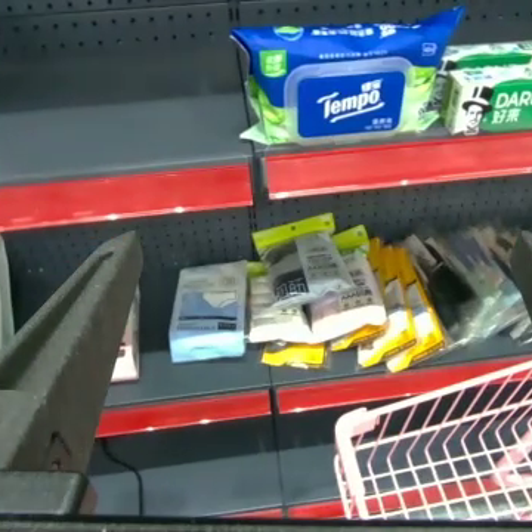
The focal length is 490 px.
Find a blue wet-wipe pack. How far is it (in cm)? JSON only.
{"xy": [342, 79], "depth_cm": 41.1}
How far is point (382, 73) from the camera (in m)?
0.412
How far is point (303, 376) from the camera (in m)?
0.756
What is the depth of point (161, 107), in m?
0.537
